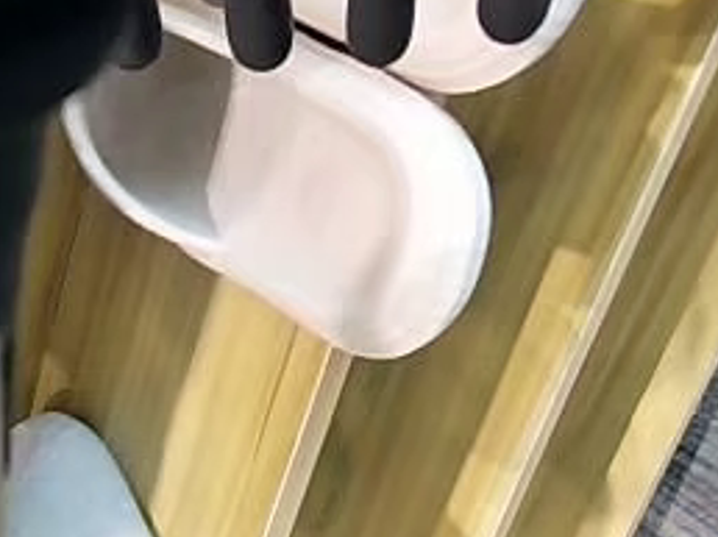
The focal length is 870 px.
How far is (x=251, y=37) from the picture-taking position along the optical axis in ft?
0.57

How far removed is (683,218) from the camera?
590mm

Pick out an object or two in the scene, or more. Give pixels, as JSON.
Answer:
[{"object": "pale slipper", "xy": [279, 179]}]

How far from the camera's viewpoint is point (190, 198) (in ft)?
1.10

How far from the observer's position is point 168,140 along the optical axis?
0.33m

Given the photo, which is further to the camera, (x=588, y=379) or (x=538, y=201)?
(x=588, y=379)

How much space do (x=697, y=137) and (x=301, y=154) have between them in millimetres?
359

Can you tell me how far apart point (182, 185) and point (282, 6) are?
17.6 centimetres

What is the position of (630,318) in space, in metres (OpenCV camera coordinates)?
(0.173, 0.032, 0.610)

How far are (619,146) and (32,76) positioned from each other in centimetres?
40.5

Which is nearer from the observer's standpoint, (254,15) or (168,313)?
(254,15)

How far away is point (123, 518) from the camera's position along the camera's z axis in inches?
15.14

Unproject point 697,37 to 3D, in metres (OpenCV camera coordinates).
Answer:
(0.146, -0.102, 0.410)

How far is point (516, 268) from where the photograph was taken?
46.1cm

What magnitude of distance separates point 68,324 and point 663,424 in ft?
1.28

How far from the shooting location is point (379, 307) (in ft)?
0.92

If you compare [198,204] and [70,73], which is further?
[198,204]

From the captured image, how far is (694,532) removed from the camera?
2.267ft
